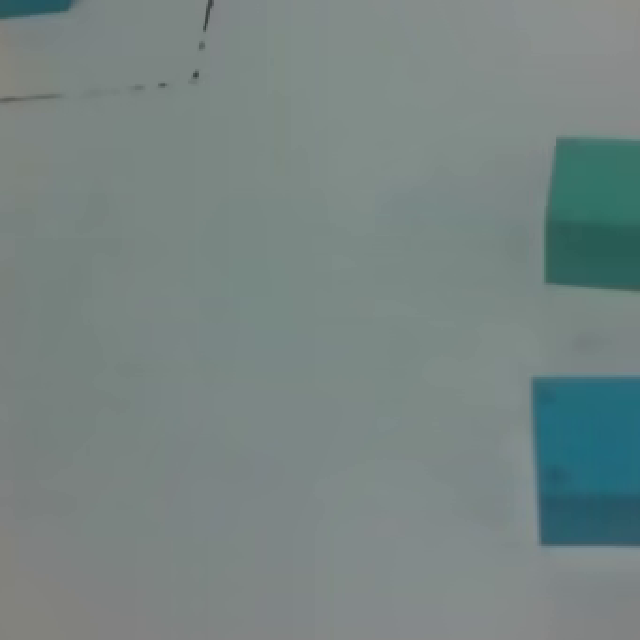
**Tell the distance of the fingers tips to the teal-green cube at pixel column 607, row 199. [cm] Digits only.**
29.4

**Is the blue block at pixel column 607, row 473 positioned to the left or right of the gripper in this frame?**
right

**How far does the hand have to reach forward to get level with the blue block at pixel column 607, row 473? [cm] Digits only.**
18.2

